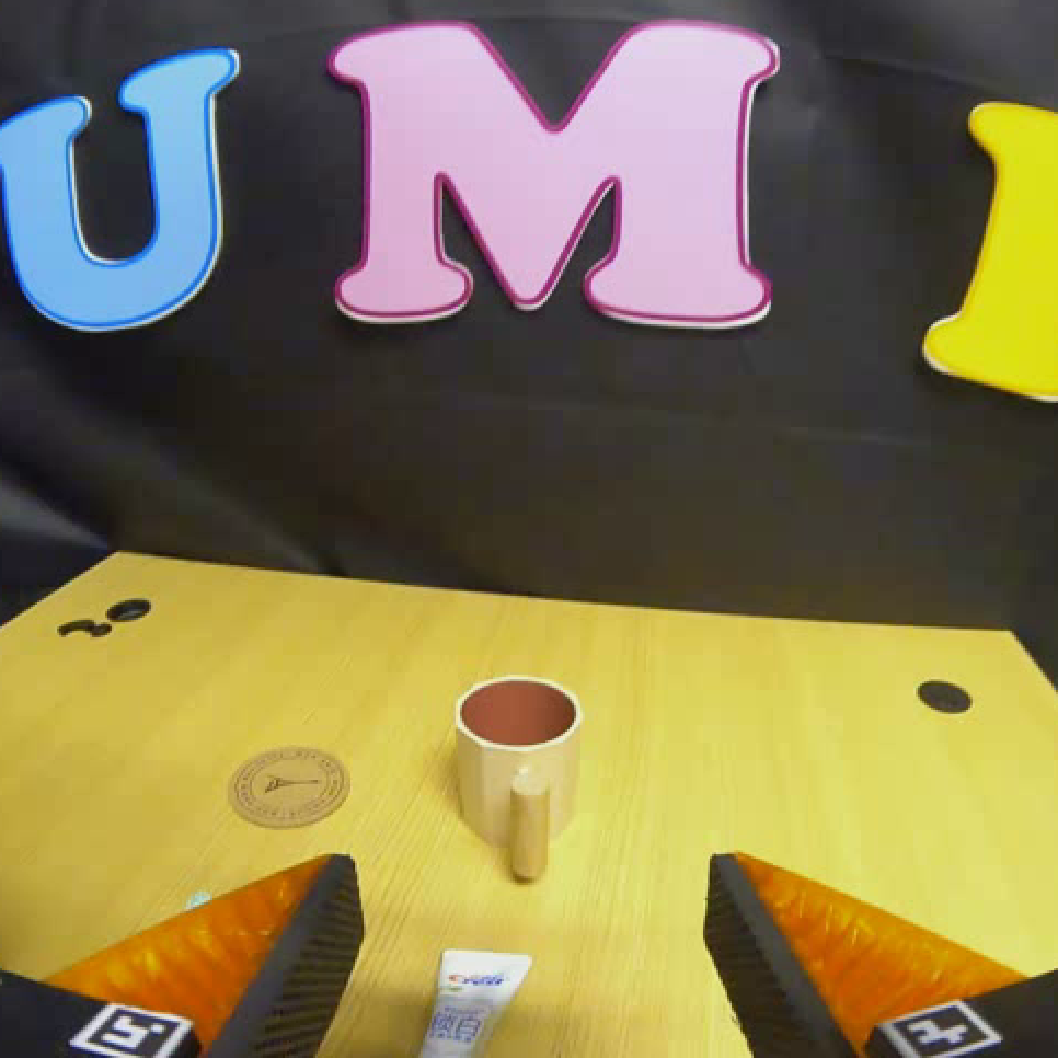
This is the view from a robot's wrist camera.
Q1. Edge to edge, how wide is the tan cup @ (522, 715)?
1) 3 centimetres
2) 2 centimetres
3) 7 centimetres
4) 5 centimetres
A1. 3) 7 centimetres

Q2. What is the distance between the camera and the tan cup @ (522, 715)?
1) 20 centimetres
2) 30 centimetres
3) 45 centimetres
4) 14 centimetres
A2. 3) 45 centimetres

Q3. How far from the camera would you say the white toothpaste tube @ (485, 978) is?
1) 7 centimetres
2) 14 centimetres
3) 29 centimetres
4) 59 centimetres
A3. 3) 29 centimetres

Q4. Please give distance of the tan cup @ (522, 715) from the round coaster @ (290, 787).
1) 18 centimetres
2) 9 centimetres
A4. 1) 18 centimetres

